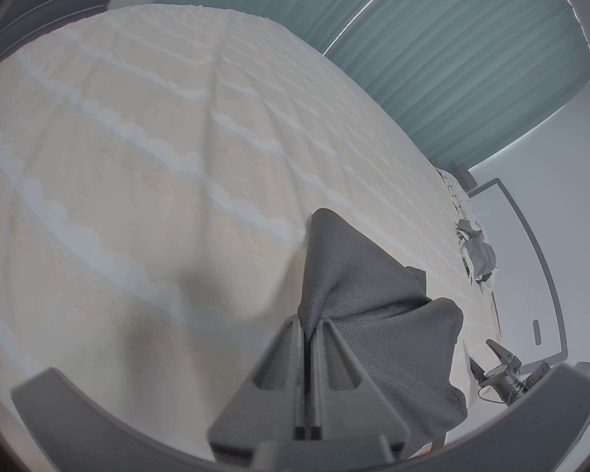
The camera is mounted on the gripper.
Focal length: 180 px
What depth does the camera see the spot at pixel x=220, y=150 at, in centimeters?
13.1
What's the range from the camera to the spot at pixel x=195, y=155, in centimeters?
11.6
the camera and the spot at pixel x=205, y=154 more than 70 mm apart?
Yep
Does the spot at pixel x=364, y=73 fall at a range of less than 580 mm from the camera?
Nope
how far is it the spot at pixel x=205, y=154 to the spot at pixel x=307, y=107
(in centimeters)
21.7
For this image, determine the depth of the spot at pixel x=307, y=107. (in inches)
10.1
